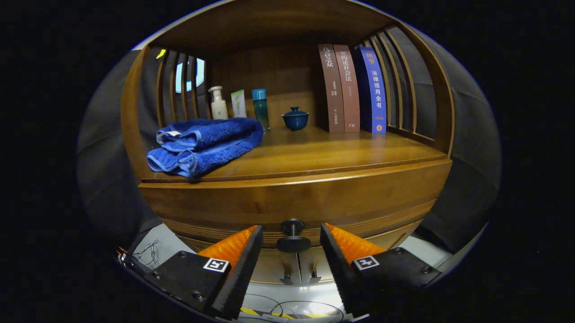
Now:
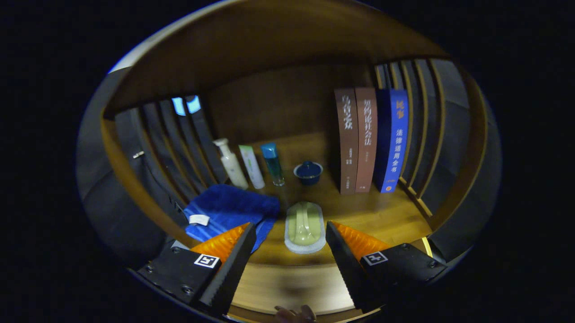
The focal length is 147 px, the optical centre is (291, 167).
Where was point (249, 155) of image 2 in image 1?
[239, 98]
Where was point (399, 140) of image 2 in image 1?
[375, 78]
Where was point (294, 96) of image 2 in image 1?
[286, 63]
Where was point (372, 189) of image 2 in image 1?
[362, 129]
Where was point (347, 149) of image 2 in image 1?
[331, 82]
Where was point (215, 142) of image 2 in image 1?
[210, 88]
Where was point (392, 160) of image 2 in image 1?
[375, 96]
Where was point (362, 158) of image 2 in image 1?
[346, 92]
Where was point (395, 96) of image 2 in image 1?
[364, 50]
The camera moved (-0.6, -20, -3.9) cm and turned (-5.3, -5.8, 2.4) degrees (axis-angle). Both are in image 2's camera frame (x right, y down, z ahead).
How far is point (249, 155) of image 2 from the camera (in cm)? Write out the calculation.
In image 1: (239, 98)
Lens distortion: too large to triangulate
Depth by eye ~ 37.1 cm
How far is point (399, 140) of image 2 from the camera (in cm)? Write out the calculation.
In image 1: (375, 78)
Lens distortion: too large to triangulate
Depth by eye ~ 22.7 cm
